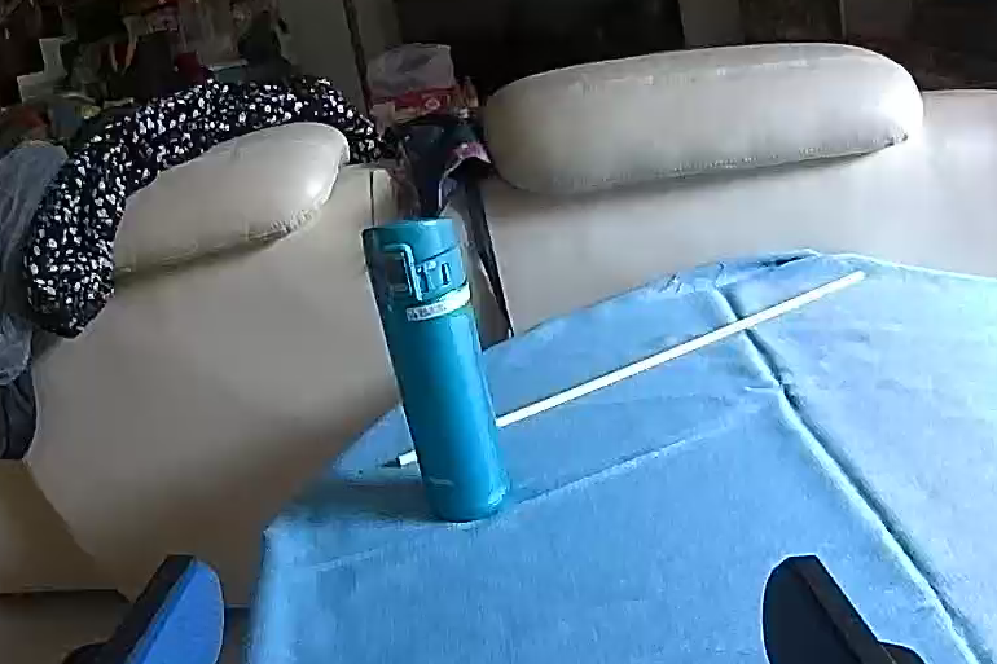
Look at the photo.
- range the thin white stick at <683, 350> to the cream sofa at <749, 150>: 26.1cm
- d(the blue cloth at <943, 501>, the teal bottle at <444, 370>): 36.8cm
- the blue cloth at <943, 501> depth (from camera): 49.0cm
